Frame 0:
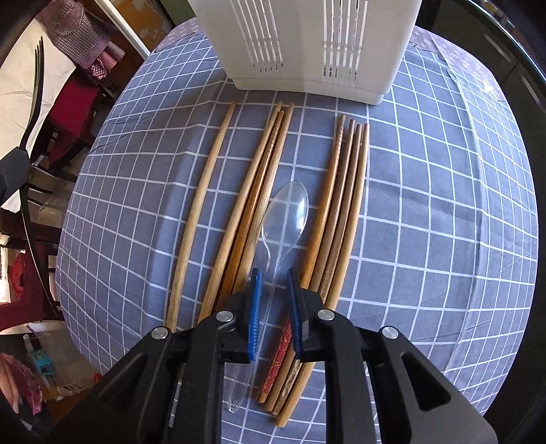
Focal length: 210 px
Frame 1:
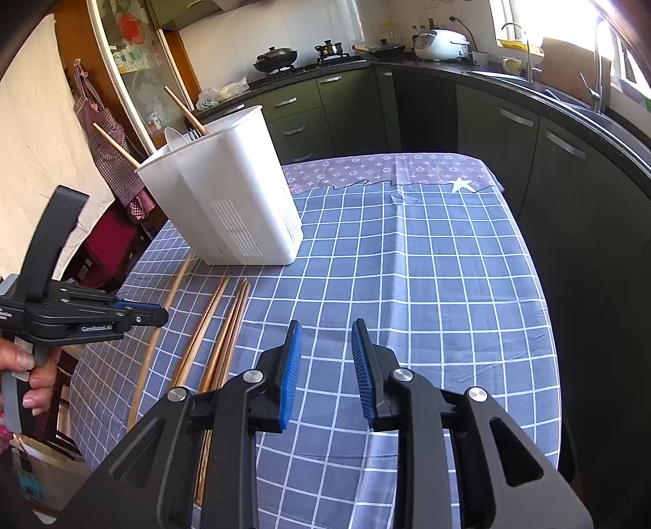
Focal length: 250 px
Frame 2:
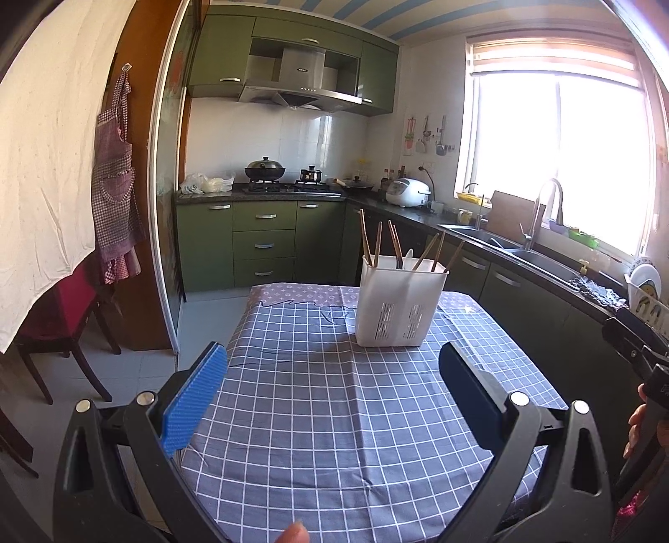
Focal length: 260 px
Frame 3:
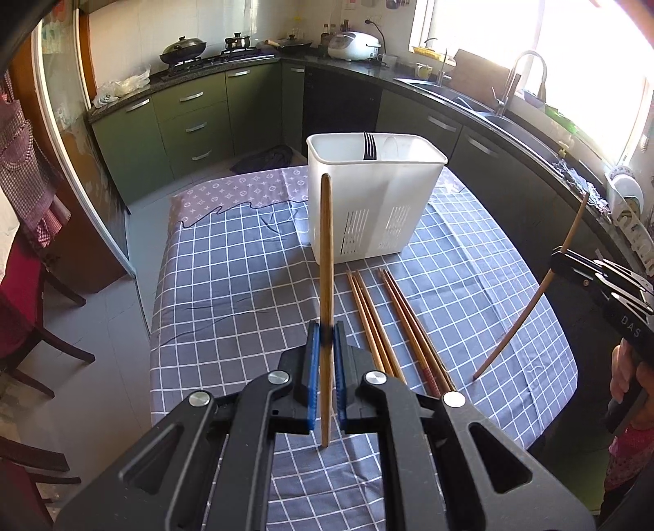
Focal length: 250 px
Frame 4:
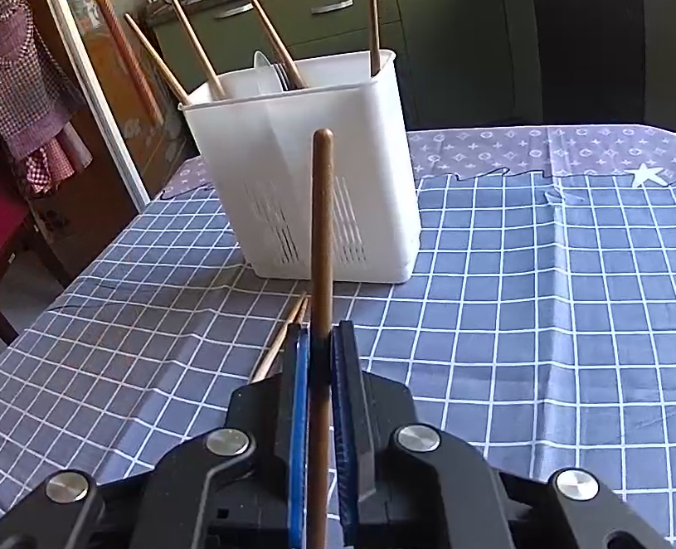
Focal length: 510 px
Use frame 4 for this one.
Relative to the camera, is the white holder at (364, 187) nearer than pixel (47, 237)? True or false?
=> True
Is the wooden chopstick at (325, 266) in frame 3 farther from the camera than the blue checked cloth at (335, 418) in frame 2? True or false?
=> False
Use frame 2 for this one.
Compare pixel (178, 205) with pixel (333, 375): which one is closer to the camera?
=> Pixel (333, 375)
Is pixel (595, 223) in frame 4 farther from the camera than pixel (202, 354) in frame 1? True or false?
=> True
